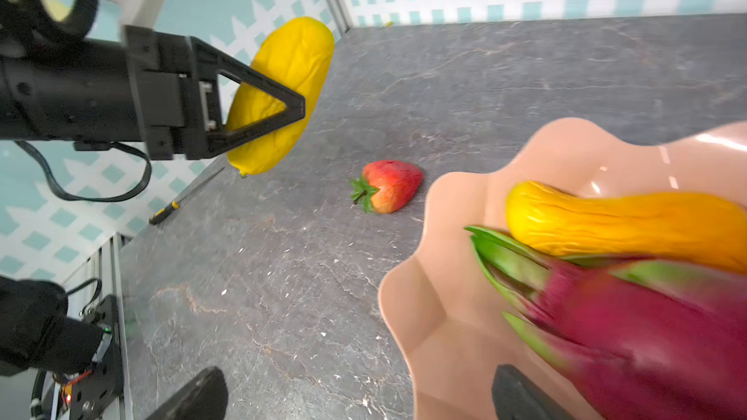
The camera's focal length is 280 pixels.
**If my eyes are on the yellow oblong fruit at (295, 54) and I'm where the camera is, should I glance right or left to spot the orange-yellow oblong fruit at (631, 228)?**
right

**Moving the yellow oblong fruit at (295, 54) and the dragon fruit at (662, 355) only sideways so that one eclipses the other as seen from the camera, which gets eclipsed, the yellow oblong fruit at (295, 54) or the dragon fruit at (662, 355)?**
the yellow oblong fruit

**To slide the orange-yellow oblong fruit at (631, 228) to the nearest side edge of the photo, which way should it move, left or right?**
right

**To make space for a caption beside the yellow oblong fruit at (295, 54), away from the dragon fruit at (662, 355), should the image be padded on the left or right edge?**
left

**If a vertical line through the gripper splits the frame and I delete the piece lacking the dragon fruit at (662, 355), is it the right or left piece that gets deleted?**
left

